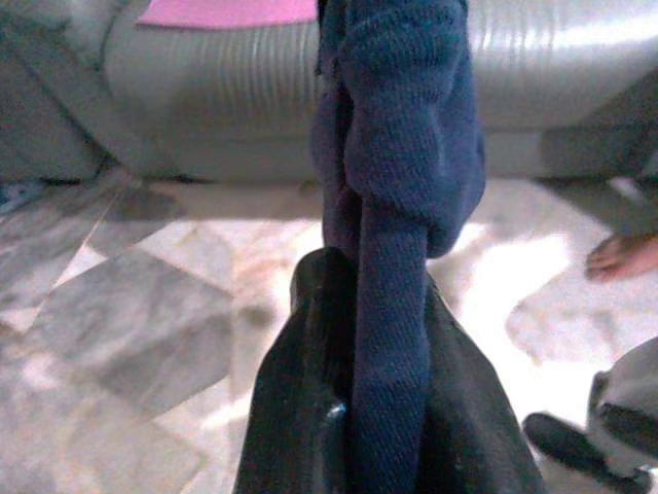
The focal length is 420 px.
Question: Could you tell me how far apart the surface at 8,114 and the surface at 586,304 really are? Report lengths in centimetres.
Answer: 130.4 cm

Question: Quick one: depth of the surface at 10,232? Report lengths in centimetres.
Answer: 109.7 cm

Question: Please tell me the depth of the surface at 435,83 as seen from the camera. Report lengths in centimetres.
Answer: 6.1 cm

